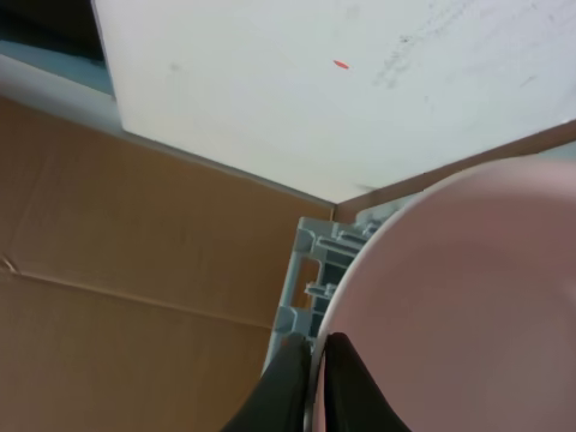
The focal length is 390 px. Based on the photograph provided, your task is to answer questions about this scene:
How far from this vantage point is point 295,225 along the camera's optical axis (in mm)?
626

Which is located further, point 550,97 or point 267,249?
point 267,249

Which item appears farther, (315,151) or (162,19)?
(315,151)

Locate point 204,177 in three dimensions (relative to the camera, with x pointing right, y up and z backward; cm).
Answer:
(-12.3, 5.8, -58.9)

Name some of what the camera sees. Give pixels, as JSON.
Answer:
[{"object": "pale bowl", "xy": [526, 299]}]

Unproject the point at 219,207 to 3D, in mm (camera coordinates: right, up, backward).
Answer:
(-102, 14, -591)

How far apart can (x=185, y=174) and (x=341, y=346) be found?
1.738ft

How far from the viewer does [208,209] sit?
0.586 meters

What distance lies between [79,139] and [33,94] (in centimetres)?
8.0

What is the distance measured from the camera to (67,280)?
52.1cm

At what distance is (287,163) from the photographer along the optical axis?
52.3cm

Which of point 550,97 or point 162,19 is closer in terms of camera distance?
point 550,97

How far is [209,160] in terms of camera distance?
594 mm

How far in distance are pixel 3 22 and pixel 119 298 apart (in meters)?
0.370

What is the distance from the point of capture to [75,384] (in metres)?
0.512

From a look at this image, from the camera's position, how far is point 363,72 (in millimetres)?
292

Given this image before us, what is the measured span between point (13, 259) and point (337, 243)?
1.326 ft

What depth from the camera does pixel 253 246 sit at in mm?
601
